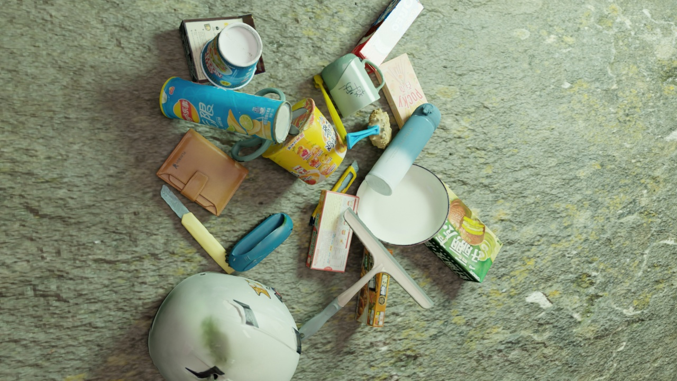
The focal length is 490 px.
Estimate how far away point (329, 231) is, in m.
0.950
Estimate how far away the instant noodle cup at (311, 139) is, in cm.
90.5
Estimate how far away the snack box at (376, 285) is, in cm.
98.3
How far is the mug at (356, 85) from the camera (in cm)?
97.4
